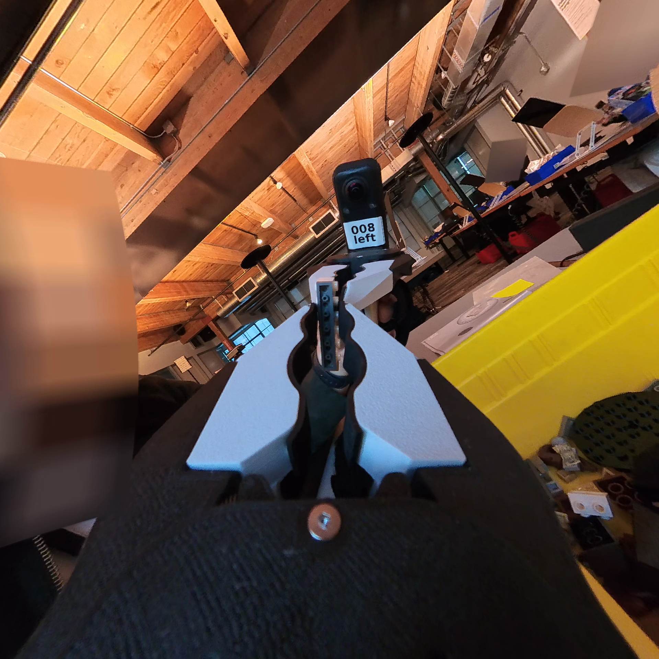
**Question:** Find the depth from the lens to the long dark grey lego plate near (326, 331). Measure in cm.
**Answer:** 14.5 cm

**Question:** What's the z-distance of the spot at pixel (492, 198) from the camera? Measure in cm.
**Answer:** 351.3 cm

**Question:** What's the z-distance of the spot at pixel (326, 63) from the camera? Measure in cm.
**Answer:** 251.7 cm

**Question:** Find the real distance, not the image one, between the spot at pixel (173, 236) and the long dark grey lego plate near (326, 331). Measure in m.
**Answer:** 3.591 m

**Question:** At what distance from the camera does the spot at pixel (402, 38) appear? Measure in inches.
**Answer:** 94.3 in

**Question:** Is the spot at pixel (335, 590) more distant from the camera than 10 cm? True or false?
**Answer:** False

